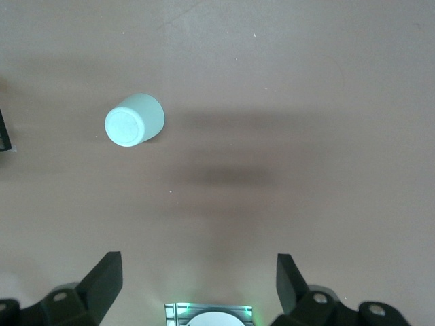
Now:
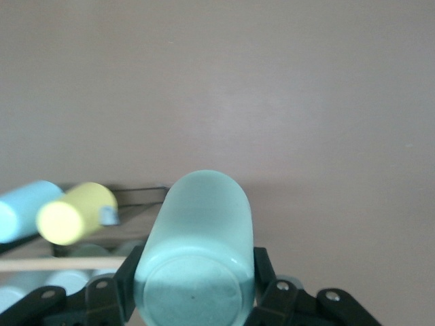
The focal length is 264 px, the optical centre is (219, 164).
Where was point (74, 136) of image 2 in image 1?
out of view
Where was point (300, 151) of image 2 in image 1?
[128, 37]
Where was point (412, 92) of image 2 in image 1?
out of view
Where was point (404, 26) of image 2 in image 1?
out of view
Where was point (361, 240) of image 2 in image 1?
[199, 142]
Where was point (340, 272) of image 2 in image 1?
[178, 173]
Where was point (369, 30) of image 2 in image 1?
out of view
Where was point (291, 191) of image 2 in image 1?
[123, 86]
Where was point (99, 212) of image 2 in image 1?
out of view
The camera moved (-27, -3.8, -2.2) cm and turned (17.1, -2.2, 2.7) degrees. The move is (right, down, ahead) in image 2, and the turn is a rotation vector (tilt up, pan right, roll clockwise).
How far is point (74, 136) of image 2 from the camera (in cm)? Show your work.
Match in image 1: out of view, so can't triangulate
Estimated depth ≈ 48.4 cm
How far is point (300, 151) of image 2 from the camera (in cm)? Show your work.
Match in image 1: (128, 37)
Lens distortion: small
With the camera's turn undone = (128, 37) rotated by (-17.1, 2.2, -2.7) degrees = (143, 129)
Parallax in x = 143 - 300 = -157 px
Pixels from centre = 143 - 219 = -76 px
Depth = (focal length × move right - pixels from centre × move ahead) / parallax = (264 × (-27) - (-76) × (-2.2)) / (-157) = (-7128 - 167.2) / (-157) = -7295.2 / (-157) = 46.5 cm
